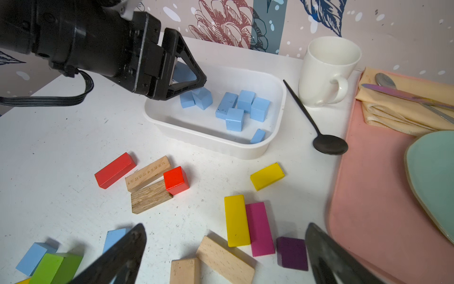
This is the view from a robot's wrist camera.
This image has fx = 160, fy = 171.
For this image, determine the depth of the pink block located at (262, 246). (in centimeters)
20.6 cm

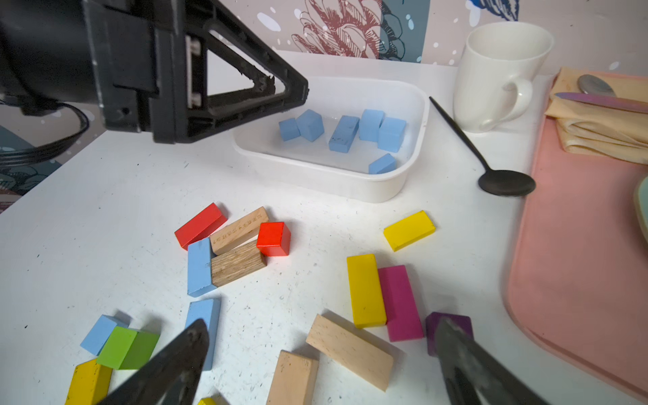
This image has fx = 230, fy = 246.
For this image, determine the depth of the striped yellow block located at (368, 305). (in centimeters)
20.2 cm

